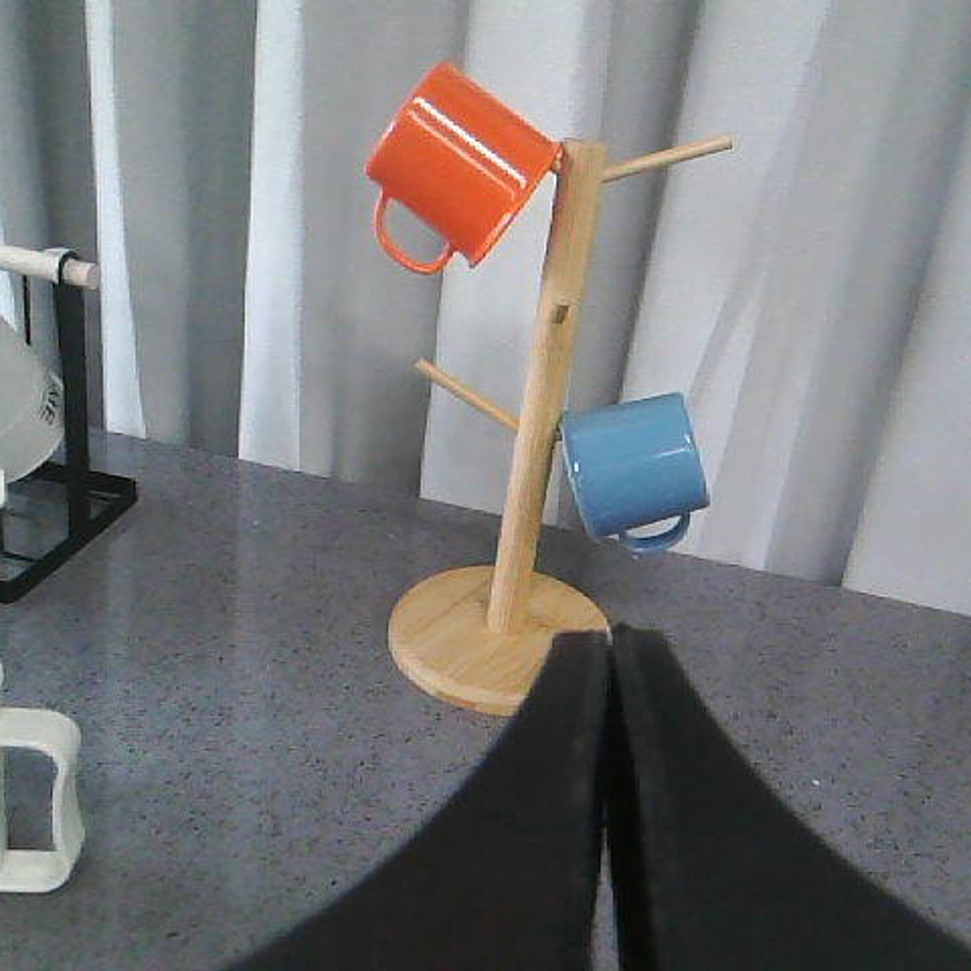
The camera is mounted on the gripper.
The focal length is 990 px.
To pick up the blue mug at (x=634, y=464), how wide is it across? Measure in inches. 2.7 inches
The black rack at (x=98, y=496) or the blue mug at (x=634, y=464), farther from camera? the black rack
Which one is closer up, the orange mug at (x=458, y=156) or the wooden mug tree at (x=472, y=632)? the orange mug
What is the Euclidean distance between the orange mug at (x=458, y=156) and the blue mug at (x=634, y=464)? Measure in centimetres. 17.1 centimetres
